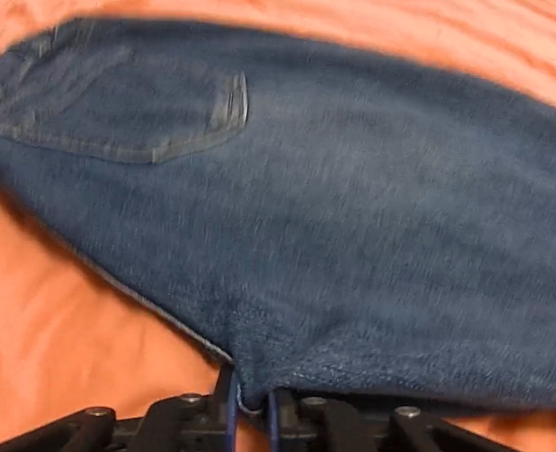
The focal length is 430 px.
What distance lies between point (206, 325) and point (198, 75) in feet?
0.58

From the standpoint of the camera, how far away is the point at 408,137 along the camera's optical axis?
0.707 feet

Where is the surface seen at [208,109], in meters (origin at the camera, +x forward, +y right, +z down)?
(0.228, -0.037, -0.065)

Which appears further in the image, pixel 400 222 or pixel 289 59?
pixel 289 59

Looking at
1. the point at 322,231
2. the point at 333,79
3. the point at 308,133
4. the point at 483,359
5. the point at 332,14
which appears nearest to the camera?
the point at 483,359

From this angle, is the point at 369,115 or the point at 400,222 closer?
the point at 400,222

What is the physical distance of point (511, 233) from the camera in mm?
156

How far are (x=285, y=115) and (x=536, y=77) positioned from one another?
0.802ft

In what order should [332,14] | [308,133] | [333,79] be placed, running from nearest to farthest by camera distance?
[308,133] → [333,79] → [332,14]

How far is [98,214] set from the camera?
0.569 feet

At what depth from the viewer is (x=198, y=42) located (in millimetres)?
290

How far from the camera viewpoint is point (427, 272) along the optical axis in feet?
0.46

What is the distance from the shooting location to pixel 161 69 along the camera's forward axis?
263 millimetres

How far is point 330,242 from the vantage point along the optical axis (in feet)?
0.48

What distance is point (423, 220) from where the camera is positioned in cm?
16.6

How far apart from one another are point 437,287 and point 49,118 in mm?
225

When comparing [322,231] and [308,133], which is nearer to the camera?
[322,231]

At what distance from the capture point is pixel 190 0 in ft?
1.31

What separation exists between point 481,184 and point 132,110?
191 millimetres

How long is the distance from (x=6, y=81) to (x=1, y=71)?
0.02 m

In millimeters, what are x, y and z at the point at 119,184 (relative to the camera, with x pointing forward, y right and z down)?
(185, -71, -20)

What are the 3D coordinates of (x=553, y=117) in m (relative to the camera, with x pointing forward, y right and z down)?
(0.243, 0.188, -0.079)

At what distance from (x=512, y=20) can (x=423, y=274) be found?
1.445 ft
